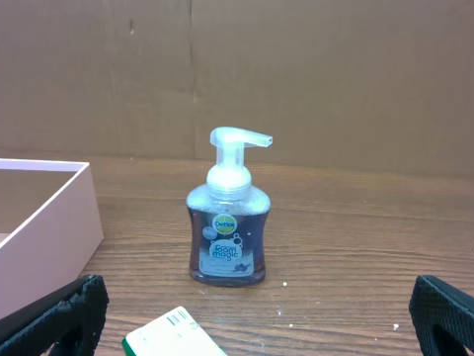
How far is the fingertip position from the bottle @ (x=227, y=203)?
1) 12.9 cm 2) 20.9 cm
2

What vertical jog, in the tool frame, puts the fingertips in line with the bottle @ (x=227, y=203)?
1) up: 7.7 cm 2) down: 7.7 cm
2

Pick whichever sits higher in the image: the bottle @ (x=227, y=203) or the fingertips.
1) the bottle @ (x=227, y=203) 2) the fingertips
1

